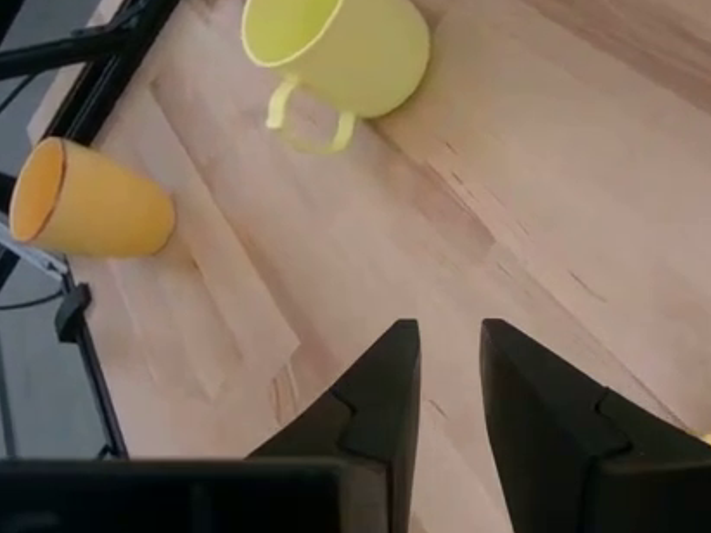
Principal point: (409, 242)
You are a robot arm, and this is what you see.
What is the camera-relative position of the looped handle, in cm, with the axes x forward, y left, z up?
(32.0, 7.0, 8.2)

Relative to the camera, what is the 3D location of the yellow-green mug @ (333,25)? Give three values in cm along the axes x forward, y left, z up.
(29.5, 3.7, 11.5)

Where would the orange cup be in the camera's coordinate system (x forward, y left, z up)? Give x, y, z in cm.
(42.9, 23.9, 2.8)

